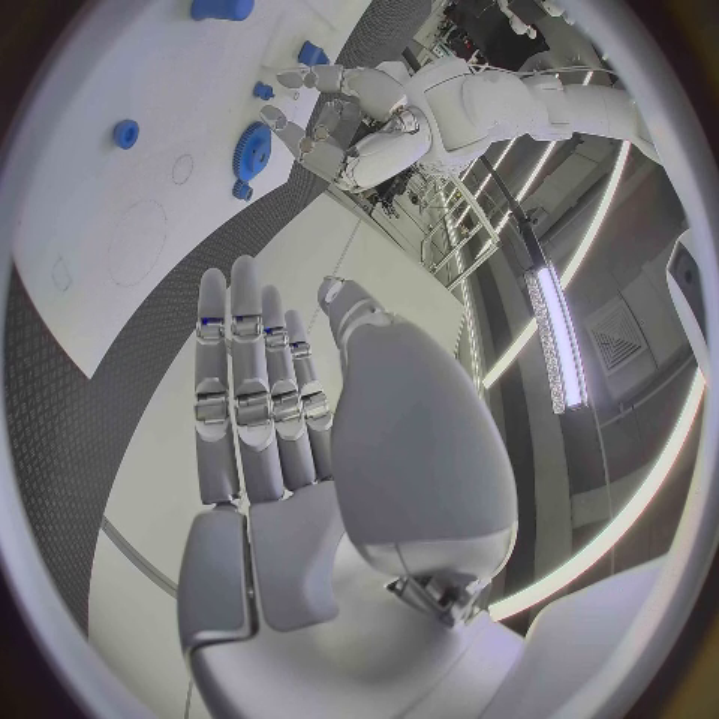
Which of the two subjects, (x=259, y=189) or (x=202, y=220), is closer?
(x=202, y=220)

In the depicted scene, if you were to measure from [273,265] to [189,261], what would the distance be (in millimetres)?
819

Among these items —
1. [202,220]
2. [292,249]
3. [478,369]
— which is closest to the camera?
[202,220]

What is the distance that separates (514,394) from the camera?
173.1 centimetres

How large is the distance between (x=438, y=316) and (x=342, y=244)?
2.395 feet

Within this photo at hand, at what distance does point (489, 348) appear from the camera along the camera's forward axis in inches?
86.91

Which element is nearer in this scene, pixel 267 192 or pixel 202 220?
pixel 202 220

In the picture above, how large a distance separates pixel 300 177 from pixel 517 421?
2.358 m

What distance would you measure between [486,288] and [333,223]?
249.7 cm

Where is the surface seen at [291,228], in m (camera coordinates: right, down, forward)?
(-0.315, -0.540, 0.928)

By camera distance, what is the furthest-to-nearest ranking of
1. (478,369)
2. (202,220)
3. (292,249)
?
1. (478,369)
2. (292,249)
3. (202,220)

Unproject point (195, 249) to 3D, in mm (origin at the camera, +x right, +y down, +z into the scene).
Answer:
(-186, -104, 181)

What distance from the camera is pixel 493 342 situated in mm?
2151

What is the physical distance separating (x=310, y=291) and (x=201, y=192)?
0.883m

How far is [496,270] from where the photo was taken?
2299 millimetres

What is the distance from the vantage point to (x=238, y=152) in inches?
5.84

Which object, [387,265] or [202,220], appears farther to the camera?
[387,265]

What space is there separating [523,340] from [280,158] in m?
1.808

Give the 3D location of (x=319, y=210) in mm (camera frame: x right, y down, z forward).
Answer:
(-175, -642, 964)

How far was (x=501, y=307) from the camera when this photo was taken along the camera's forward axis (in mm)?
2130

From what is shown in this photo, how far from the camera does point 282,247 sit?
36.48 inches

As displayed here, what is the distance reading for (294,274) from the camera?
96.7 centimetres

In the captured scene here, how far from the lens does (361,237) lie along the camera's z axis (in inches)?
42.00
